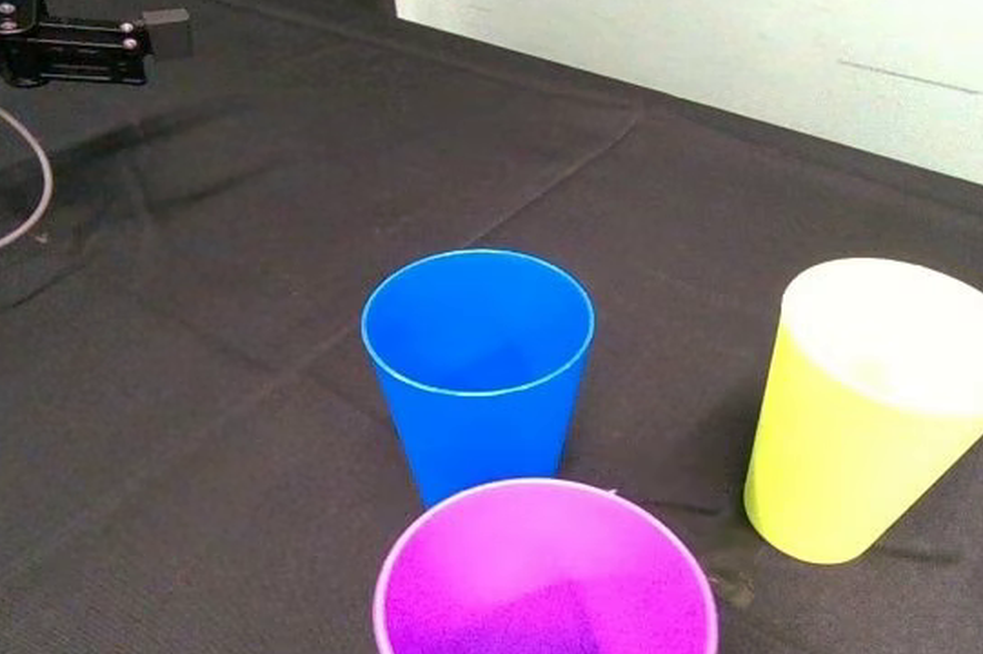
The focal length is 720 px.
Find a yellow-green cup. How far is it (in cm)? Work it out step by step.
Position in the image: (898, 360)
Endpoints: (745, 497), (963, 283)
Size in the image = sqrt((963 - 745)^2 + (497 - 283)^2) = 305 px
Actual size ≈ 9.0 cm
Depth = focal length * actual size / size in the image = 720 * 9.0 / 305 = 21.2 cm
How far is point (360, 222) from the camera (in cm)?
38.3
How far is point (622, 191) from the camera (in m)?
0.401
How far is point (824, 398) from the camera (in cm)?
18.3
